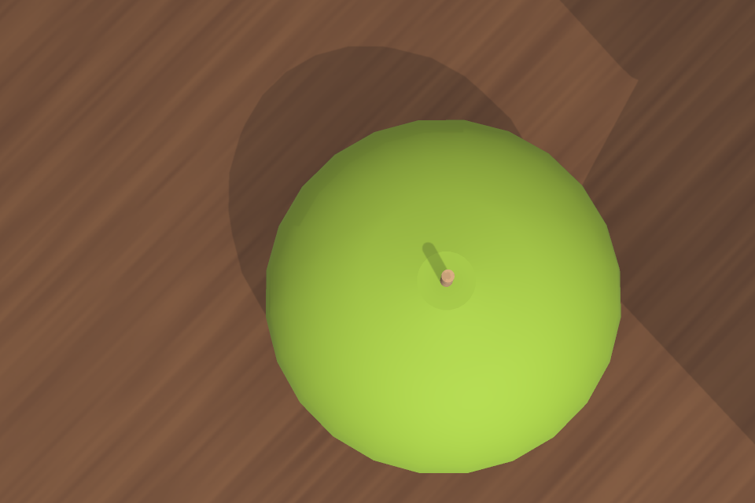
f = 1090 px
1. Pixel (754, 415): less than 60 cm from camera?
Yes.
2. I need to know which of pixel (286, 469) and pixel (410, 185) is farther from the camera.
Pixel (286, 469).
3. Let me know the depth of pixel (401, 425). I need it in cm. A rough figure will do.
About 23 cm.
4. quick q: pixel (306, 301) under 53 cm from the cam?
Yes.
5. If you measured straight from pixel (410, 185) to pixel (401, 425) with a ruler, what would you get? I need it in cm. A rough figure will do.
About 5 cm.
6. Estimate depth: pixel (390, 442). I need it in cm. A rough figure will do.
About 23 cm.
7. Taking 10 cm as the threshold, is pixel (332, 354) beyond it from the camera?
Yes.
